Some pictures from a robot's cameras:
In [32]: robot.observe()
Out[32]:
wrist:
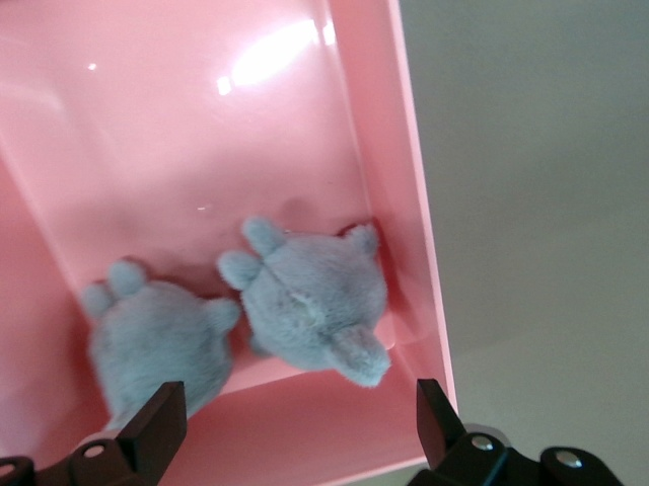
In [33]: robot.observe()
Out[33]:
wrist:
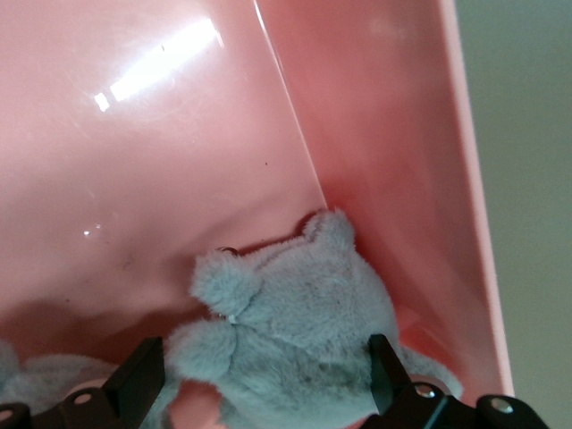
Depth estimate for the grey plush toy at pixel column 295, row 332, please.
Looking through the camera, the grey plush toy at pixel column 295, row 332 is about 13.9 cm away.

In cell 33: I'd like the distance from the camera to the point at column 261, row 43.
The point at column 261, row 43 appears at a camera distance of 15.4 cm.

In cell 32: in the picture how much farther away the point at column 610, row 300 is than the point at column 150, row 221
Relative to the point at column 150, row 221, the point at column 610, row 300 is further back by 6.3 cm.

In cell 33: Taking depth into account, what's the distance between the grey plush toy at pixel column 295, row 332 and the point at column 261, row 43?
distance from the grey plush toy at pixel column 295, row 332 to the point at column 261, row 43 is roughly 12.6 cm

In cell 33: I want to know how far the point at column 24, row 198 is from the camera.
The camera sees the point at column 24, row 198 at a depth of 14.1 cm.

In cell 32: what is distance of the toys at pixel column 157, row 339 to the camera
From where the picture was taken, the toys at pixel column 157, row 339 is about 23.5 cm away.

